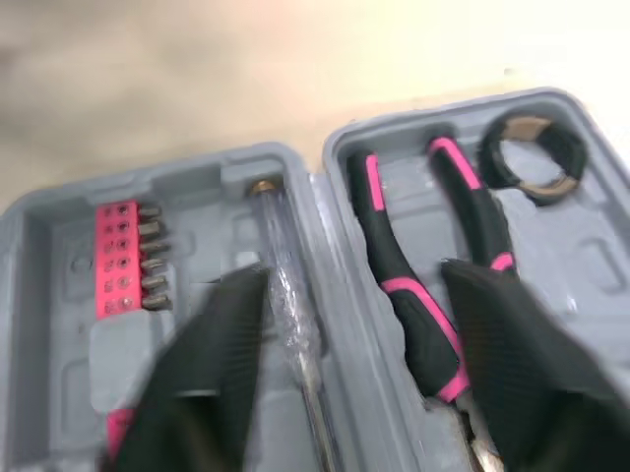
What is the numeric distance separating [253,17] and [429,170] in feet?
0.463

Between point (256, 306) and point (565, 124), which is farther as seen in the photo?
point (565, 124)

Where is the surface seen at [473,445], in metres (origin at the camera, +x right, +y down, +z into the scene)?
(0.050, 0.067, 0.121)

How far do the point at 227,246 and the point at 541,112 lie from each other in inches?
6.04

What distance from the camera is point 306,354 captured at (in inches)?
5.26

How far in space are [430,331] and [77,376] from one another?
12.7 cm

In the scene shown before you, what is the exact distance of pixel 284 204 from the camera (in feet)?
0.523

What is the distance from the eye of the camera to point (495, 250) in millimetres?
144

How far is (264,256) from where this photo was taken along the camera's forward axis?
0.152 meters

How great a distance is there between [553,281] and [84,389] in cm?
17.7

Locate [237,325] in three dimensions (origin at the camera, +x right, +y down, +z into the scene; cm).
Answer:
(-1.5, 1.8, 7.6)

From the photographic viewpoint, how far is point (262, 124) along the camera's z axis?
190 mm

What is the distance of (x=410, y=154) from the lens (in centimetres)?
17.2

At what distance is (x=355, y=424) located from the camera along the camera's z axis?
0.398 ft

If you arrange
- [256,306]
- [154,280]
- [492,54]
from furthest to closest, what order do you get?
[492,54], [154,280], [256,306]

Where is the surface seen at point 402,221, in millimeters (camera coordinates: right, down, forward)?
(35, -6, 159)

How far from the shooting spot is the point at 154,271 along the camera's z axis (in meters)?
0.151

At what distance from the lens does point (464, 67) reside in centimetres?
20.4

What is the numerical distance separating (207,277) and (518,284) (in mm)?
111

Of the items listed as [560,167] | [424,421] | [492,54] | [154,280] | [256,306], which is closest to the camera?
[256,306]

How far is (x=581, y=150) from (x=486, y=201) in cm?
5.5

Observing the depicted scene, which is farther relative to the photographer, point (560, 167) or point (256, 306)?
point (560, 167)

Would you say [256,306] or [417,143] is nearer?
[256,306]
